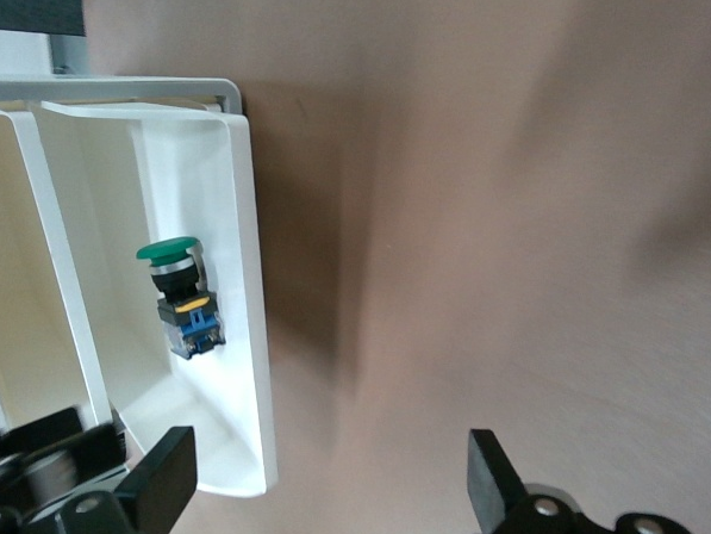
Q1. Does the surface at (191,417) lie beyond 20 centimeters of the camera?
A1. Yes

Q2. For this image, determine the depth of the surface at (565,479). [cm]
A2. Estimated at 22.9 centimeters.

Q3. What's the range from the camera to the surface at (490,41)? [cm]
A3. Estimated at 21.1 centimeters.

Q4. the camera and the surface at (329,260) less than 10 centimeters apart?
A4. No

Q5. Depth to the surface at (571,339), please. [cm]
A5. The camera is 21.1 centimeters from the surface at (571,339).

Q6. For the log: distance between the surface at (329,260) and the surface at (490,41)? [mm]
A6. My estimate is 184 millimeters.

